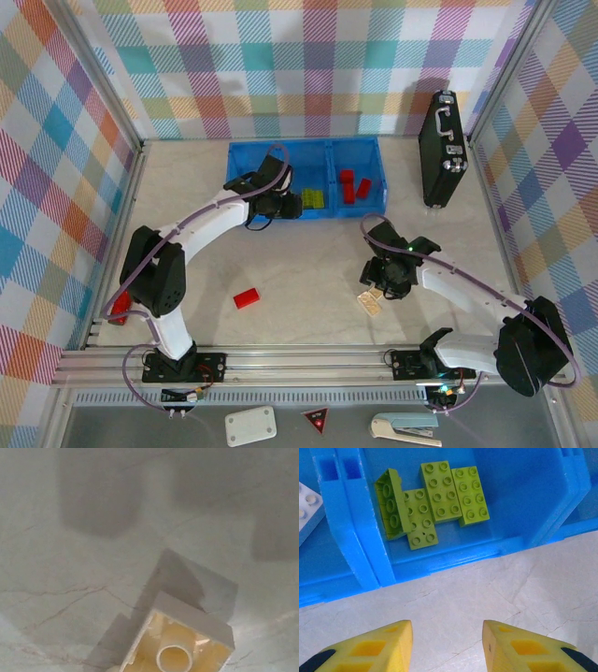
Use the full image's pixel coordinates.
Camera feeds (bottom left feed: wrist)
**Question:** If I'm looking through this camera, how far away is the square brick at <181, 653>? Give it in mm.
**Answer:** 128 millimetres

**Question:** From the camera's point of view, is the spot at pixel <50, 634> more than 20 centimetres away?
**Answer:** no

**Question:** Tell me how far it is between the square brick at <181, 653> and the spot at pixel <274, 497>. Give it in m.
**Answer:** 0.064 metres

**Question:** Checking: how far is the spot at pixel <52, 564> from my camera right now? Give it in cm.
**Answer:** 14.7 centimetres

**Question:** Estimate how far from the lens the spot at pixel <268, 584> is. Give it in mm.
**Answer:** 136 millimetres

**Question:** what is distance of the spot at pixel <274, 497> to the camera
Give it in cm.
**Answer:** 12.8 centimetres

